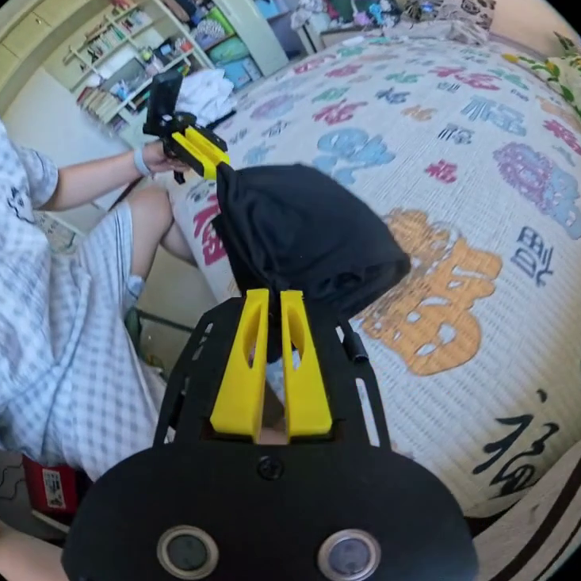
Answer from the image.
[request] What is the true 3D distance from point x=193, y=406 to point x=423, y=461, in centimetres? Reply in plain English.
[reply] Straight-line distance, point x=193, y=406 to point x=423, y=461: 18.3 cm.
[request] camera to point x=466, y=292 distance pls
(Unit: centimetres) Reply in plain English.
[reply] Seen from the camera, point x=466, y=292 lies at a depth of 16.4 cm.
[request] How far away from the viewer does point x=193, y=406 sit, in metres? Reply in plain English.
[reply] Point x=193, y=406 is at a depth of 0.059 m.
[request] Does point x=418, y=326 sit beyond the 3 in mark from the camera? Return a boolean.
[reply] true
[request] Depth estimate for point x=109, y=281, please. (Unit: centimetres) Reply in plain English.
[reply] Point x=109, y=281 is at a depth of 32.4 cm.
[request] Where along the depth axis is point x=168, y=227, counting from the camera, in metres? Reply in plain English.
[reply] Point x=168, y=227 lies at roughly 0.481 m from the camera.
